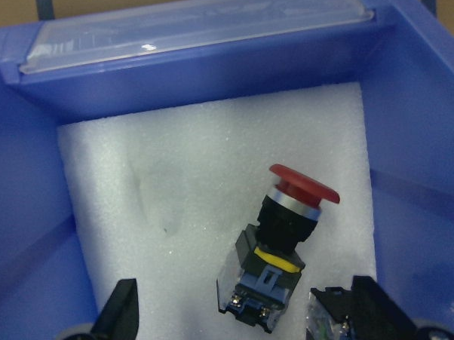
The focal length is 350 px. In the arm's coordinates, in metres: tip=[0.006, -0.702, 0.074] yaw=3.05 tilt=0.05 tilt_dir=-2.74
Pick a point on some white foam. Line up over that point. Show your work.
White foam: pixel (168, 183)
Where the gripper would land: (239, 275)
Error right in the image ≈ -0.037 m
Error up in the image ≈ 0.042 m
Image right, in the arm's axes = (cos(yaw), sin(yaw)) = (cos(3.05), sin(3.05)) = (-0.996, 0.091)
Image up, in the arm's axes = (-sin(yaw), cos(yaw)) = (-0.091, -0.996)
Move = error right × image right + error up × image up = -0.037 × (-0.996, 0.091) + 0.042 × (-0.091, -0.996) = (0.033, -0.045) m
Target = tip + move = (0.006, -0.702) + (0.033, -0.045) = (0.039, -0.747) m
Distance to move = √(0.033² + (-0.045)²) = 0.056 m
Lined up to begin with (within 0.02 m)? 0.056 ≥ 0.02, so no
